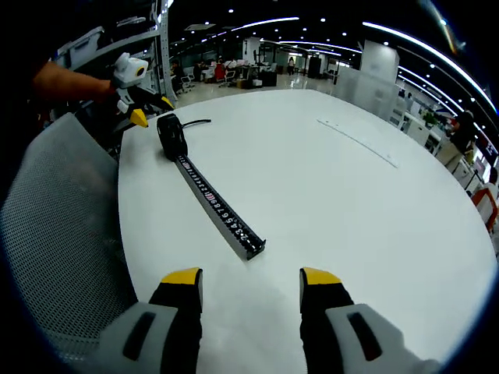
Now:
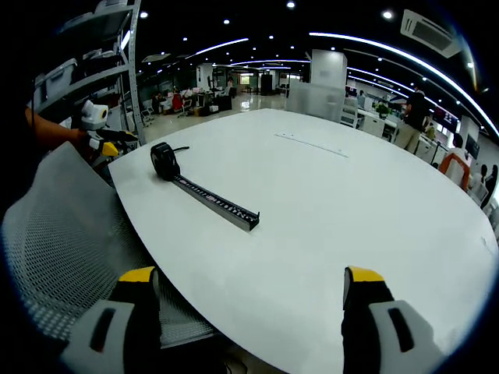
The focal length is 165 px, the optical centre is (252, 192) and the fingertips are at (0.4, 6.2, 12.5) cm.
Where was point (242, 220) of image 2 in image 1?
[240, 244]
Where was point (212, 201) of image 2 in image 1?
[210, 202]
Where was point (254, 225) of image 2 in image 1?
[255, 253]
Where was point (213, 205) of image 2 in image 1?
[210, 208]
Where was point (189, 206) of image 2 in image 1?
[183, 202]
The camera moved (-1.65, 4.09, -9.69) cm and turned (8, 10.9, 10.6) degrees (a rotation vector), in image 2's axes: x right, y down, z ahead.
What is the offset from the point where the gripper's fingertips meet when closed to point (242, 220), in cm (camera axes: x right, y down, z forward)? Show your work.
Same point in image 1: (240, 244)
Lens distortion: small
With the camera's turn undone = (240, 244) rotated by (-8, -10.9, -10.6) degrees = (219, 277)
Disparity in y = 277 − 220 = 57 px
Pixels from centre = 277 − 192 = 85 px
Depth = (focal length × move down − pixels from centre × move ahead) / disparity = (165 × 4.09 − 85 × (-9.69)) / 57 = (674.85 − (-823.65)) / 57 = 1498.5 / 57 = 26.3 cm
Right of the camera = (x − centre x) × depth / focal length = (242 − 252) × 26.3 / 165 = -1.6 cm
Down from the camera = (y − centre y) × depth / focal length = (220 − 192) × 26.3 / 165 = 4.5 cm
From the fingertips = (right, down, depth) − fingertips = (-1.6, 4.5, 26.3) − (0.4, 6.2, 12.5) = (-2.0, -1.7, 13.8) cm
Is that point where the fingertips would close? no
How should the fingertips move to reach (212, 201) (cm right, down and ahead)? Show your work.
Same point in image 1: (210, 202)
Lens distortion: small
With the camera's turn undone = (210, 202) rotated by (-8, -10.9, -10.6) degrees = (178, 238)
Disparity in y = 238 − 201 = 37 px
Pixels from centre = 238 − 192 = 46 px
Depth = (focal length × move down − pixels from centre × move ahead) / disparity = (165 × 4.09 − 46 × (-9.69)) / 37 = (674.85 − (-445.74)) / 37 = 1120.59 / 37 = 30.3 cm
Right of the camera ≈ -7.5 cm
Down from the camera ≈ 1.6 cm
From the fingertips = (right, down, depth) − fingertips = (-7.5, 1.6, 30.3) − (0.4, 6.2, 12.5) = (-7.9, -4.6, 17.8) cm
Is that point where the fingertips would close? no
